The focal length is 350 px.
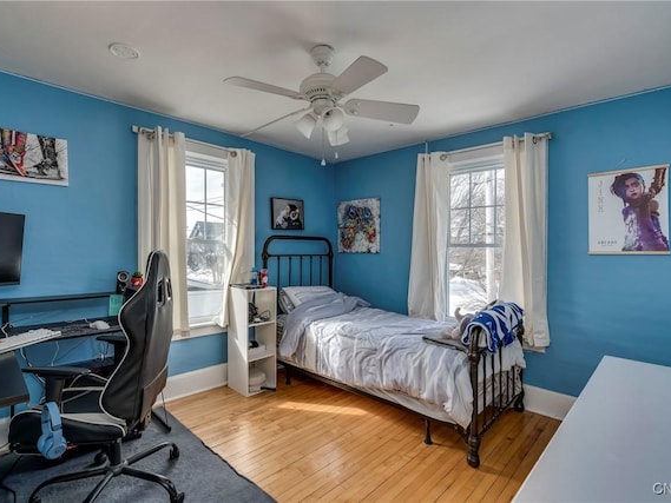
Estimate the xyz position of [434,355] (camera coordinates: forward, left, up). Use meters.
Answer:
(2.38, -0.66, -0.70)

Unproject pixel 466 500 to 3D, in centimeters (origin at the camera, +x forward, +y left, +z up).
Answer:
(191, -70, -133)

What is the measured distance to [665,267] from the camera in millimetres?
2495

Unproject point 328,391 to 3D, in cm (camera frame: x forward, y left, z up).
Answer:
(333, 7, -133)

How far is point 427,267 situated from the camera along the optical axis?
358 cm

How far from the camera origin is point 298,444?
240 cm

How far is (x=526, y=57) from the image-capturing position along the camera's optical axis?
2111 mm

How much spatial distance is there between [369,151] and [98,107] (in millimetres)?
2649

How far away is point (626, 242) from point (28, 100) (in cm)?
429

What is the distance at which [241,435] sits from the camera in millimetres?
2498

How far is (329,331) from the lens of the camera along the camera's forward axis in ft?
10.1

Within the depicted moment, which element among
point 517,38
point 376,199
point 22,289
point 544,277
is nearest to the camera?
point 517,38

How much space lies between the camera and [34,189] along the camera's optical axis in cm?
233

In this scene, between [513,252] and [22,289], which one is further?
[513,252]

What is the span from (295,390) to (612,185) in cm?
311

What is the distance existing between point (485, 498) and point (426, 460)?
41 centimetres

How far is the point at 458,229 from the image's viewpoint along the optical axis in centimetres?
356

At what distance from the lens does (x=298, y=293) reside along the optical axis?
3732 millimetres

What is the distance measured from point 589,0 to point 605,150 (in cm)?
144

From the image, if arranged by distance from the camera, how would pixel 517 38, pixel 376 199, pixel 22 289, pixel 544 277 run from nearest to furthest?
pixel 517 38 < pixel 22 289 < pixel 544 277 < pixel 376 199

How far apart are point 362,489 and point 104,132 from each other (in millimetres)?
3038

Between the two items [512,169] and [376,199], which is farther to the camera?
[376,199]
